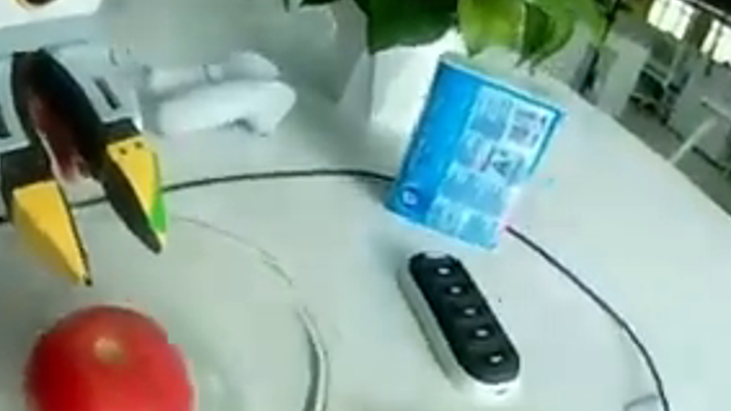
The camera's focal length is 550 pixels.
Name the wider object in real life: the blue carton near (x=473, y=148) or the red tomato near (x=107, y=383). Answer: blue carton
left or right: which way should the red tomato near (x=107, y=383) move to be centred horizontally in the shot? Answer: right
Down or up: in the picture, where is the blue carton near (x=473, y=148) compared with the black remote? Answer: up
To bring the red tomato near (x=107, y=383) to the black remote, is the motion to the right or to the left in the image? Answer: right
